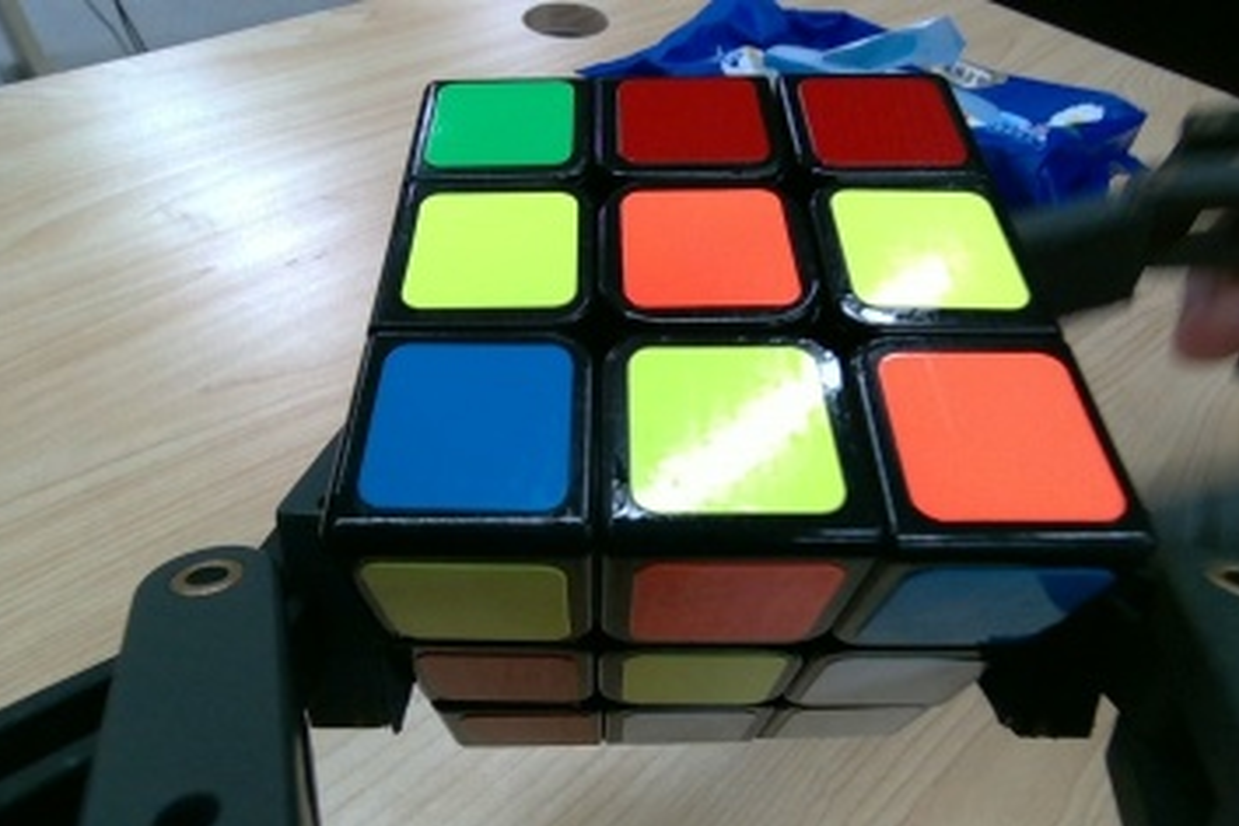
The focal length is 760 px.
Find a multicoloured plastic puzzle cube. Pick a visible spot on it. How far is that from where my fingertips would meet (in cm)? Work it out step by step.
Where the fingertips would meet: at (658, 433), depth ~ 11.2 cm
Multicoloured plastic puzzle cube: at (733, 481), depth ~ 6.0 cm
Ahead = object depth - fingertip depth = 6.0 - 11.2 = -5.2 cm
Right of the fingertips ~ 0.1 cm
Down from the fingertips ~ 0.3 cm
Distance = sqrt(ahead**2 + right**2 + down**2) = sqrt((-5.2)**2 + 0.1**2 + 0.3**2) = 5.2 cm
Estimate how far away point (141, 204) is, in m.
0.301
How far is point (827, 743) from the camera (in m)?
0.178
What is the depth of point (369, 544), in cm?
5.9
